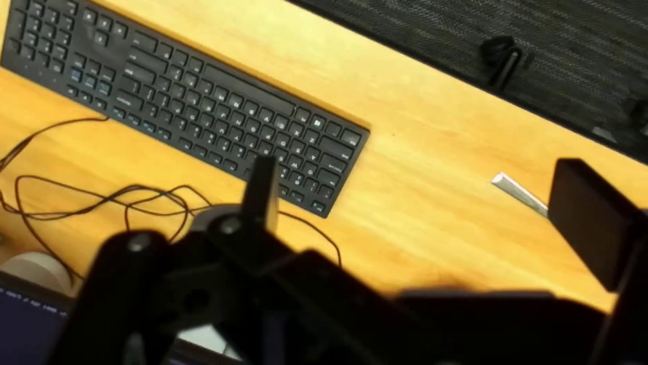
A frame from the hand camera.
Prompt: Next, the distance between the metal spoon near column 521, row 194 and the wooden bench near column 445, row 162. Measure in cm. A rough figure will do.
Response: Around 9 cm.

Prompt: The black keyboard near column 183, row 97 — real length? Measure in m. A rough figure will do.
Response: Around 0.47 m.

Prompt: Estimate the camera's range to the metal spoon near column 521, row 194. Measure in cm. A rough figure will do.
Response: Around 56 cm.

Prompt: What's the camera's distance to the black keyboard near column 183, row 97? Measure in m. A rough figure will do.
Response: Around 0.60 m.

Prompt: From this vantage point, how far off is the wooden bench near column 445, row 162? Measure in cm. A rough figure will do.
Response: Around 56 cm.

